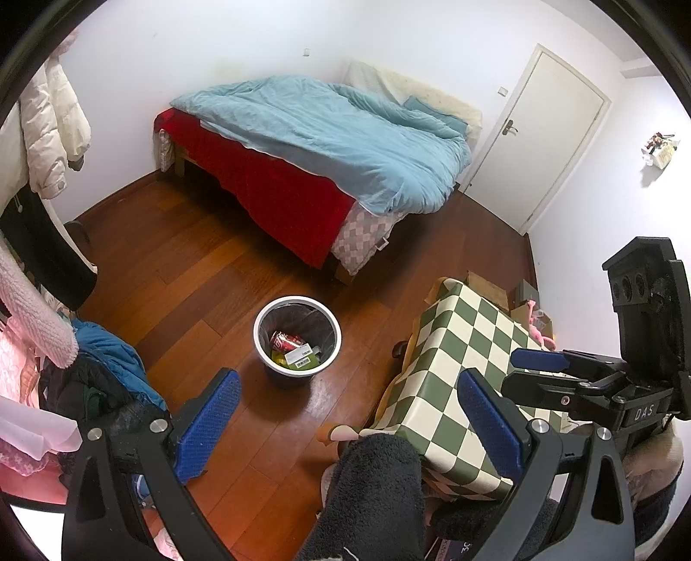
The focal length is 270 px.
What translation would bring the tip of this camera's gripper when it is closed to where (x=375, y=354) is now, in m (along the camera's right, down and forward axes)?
(0.113, 0.218, 0.951)

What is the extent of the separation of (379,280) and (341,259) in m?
0.35

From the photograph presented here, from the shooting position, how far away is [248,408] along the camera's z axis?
2.610 feet

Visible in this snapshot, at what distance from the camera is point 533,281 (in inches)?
74.93

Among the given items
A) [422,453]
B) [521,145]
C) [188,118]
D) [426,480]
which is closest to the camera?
[422,453]

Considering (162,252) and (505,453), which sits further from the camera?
(162,252)

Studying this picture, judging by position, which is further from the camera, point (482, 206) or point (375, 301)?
point (482, 206)

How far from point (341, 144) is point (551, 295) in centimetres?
174.5

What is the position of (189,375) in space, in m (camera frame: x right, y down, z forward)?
(-0.562, 0.292, 0.789)

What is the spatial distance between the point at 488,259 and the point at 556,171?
1424 millimetres

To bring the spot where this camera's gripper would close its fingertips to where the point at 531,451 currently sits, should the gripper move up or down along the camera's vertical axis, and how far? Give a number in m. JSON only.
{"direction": "down", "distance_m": 0.018}

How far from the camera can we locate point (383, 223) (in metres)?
0.92

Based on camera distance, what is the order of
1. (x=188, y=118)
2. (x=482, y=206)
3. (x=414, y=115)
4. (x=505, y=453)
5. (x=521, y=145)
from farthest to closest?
(x=482, y=206) > (x=521, y=145) > (x=414, y=115) > (x=188, y=118) > (x=505, y=453)

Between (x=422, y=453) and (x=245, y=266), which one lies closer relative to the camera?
(x=422, y=453)

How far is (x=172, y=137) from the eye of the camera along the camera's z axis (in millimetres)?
1129

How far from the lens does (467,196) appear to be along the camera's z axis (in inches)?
103.04

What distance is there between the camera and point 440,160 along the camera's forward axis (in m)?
1.41

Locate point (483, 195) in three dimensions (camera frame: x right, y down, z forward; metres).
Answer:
(1.492, -1.079, 2.518)

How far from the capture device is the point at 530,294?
1.62m

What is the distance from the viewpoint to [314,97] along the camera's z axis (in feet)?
4.77

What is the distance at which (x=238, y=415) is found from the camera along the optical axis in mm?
766

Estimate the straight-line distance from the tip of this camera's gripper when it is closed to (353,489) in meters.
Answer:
0.36

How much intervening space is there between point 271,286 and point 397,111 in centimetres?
166.0

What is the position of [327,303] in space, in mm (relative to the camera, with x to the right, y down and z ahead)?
(-91, 43, 1166)

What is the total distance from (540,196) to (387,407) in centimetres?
281.0

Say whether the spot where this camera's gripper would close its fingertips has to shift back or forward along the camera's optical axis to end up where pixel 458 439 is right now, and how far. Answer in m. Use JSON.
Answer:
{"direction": "forward", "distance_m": 0.359}

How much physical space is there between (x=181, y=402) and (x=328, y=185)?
936 mm
